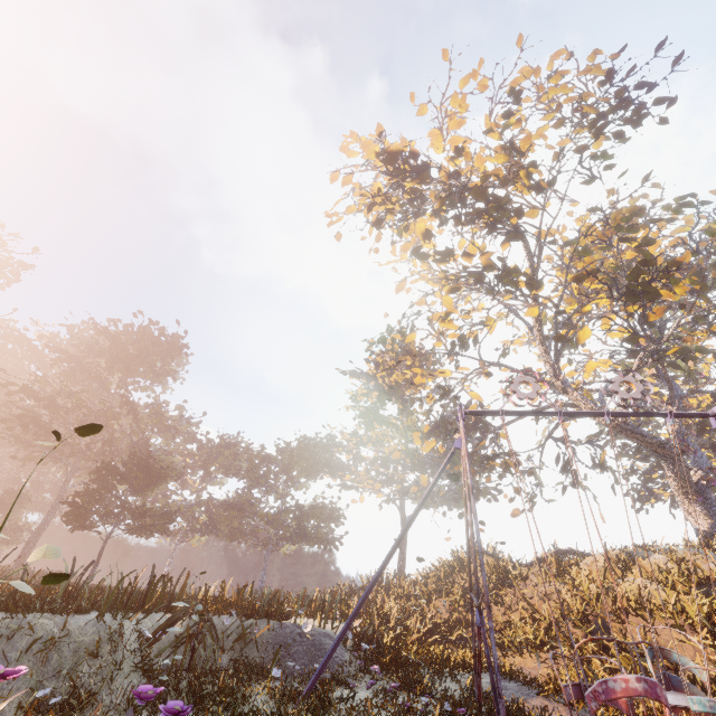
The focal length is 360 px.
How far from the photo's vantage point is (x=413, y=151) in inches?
721

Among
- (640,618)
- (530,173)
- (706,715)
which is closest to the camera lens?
(706,715)

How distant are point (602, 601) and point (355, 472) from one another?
30872mm

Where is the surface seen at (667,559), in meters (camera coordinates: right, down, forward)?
(13.04, 8.51, 15.09)

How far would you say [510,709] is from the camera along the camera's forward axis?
295 inches

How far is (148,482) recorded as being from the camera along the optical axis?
24781 millimetres

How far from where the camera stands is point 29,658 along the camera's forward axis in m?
5.76

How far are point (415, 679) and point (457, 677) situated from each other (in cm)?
160

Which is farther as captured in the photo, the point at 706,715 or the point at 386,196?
the point at 386,196

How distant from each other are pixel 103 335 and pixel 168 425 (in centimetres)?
1210

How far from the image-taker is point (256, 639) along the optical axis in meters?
10.4

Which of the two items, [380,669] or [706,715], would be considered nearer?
[706,715]

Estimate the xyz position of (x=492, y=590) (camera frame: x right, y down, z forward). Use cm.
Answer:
(687, 1183, 1825)

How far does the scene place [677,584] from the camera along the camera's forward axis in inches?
529

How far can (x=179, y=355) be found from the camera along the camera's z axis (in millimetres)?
43281

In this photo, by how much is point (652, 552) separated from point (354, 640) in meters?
14.9

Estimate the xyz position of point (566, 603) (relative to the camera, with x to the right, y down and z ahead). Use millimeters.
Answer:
(8615, 10139, 14781)

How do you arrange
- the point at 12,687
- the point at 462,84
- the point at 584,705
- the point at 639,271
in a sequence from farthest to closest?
the point at 462,84
the point at 639,271
the point at 584,705
the point at 12,687

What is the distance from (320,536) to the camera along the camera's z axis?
39.8 meters

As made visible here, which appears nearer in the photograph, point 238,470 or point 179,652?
point 179,652

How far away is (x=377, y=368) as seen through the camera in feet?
157

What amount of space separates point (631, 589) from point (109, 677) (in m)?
16.5

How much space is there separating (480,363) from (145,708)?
1705 cm
